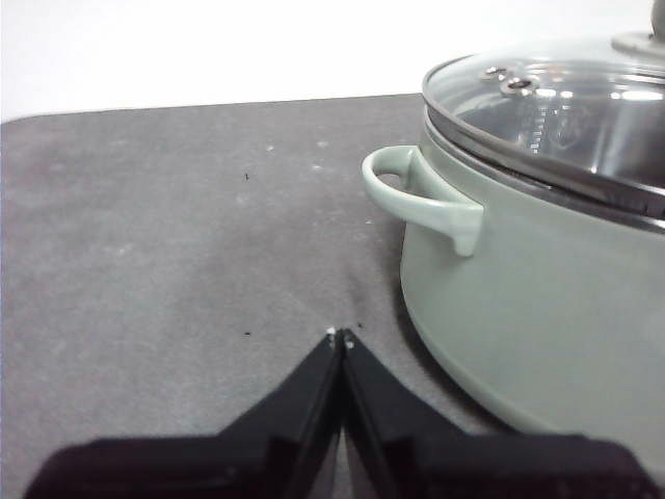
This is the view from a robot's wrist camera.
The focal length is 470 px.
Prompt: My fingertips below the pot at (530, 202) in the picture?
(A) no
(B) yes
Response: (B) yes

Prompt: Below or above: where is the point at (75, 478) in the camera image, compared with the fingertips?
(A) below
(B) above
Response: (A) below

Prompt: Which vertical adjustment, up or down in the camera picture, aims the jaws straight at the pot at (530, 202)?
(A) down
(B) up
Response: (B) up

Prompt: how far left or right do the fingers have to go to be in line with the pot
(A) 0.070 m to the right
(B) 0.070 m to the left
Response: (A) 0.070 m to the right

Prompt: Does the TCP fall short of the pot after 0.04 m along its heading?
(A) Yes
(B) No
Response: (A) Yes

